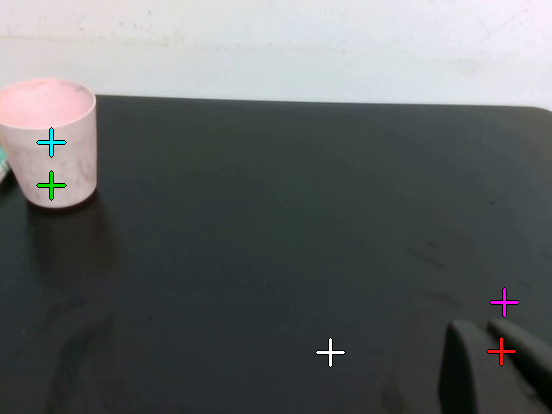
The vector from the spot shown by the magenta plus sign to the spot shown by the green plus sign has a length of 376 millimeters.
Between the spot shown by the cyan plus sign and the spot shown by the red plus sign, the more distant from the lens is the spot shown by the cyan plus sign.
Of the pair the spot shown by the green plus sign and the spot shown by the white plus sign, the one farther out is the spot shown by the green plus sign.
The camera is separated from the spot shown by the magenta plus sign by 419 millimeters.
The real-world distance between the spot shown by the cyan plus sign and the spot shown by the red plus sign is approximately 378 millimeters.
